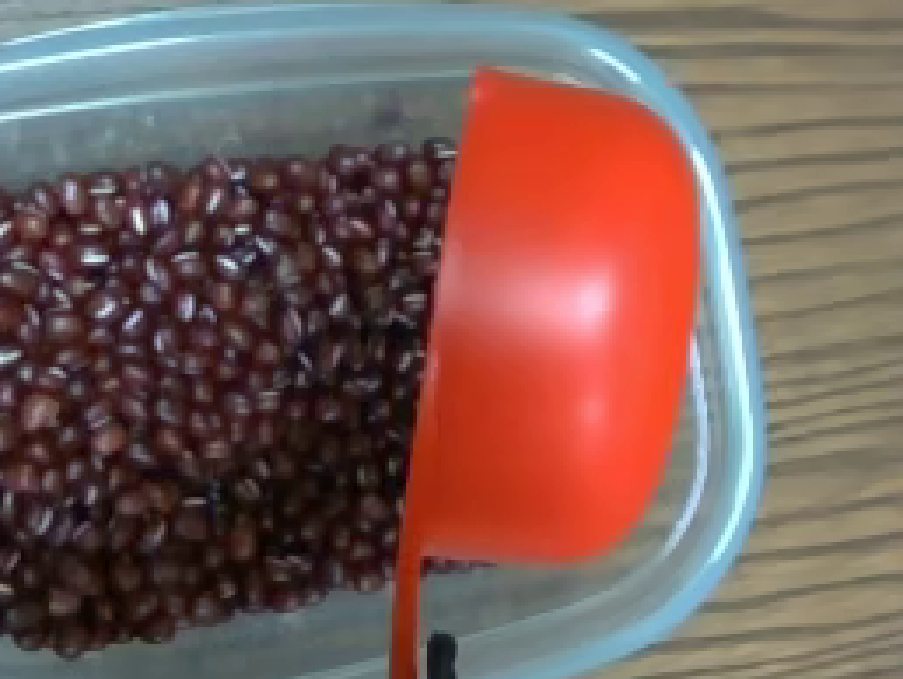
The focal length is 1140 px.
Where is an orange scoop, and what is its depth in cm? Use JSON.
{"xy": [568, 243], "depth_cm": 11.9}
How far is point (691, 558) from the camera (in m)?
0.202
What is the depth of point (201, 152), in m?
0.204
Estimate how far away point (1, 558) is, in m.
0.192
